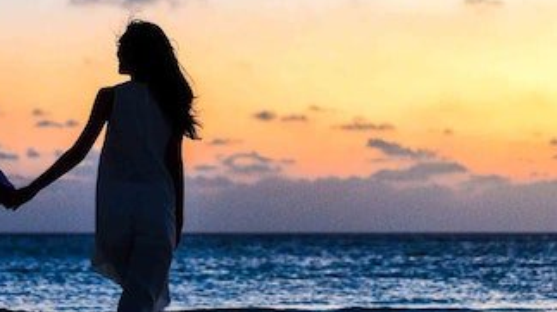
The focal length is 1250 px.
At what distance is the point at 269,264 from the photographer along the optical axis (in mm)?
52441

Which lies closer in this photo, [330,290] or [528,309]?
[528,309]

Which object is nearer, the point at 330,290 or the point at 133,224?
the point at 133,224

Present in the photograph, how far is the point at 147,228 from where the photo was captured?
665 centimetres

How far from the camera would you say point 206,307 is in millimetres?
20273

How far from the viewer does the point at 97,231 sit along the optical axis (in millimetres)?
6746

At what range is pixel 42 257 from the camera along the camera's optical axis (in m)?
61.8

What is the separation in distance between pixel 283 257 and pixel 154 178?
5752cm

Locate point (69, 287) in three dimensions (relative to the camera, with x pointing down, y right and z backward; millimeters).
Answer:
(3176, -5059, -30375)

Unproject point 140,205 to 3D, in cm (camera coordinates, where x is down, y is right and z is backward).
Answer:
(27, -73, -664)

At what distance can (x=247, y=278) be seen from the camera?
3785 cm

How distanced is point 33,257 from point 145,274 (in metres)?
56.2

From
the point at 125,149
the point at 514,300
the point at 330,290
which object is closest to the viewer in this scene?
the point at 125,149

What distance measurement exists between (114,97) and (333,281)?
2948cm

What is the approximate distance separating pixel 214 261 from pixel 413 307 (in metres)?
35.6

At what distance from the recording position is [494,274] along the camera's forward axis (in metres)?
42.9

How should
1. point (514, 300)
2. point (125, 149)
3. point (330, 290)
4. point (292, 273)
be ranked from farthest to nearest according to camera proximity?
point (292, 273) → point (330, 290) → point (514, 300) → point (125, 149)

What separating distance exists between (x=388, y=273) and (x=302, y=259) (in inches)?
725

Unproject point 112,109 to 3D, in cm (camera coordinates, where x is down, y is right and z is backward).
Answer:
(-25, -88, -665)

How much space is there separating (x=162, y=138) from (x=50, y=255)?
59.9m

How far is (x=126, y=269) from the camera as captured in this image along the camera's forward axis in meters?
6.76

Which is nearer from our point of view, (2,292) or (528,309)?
(528,309)

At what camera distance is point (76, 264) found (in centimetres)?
5097
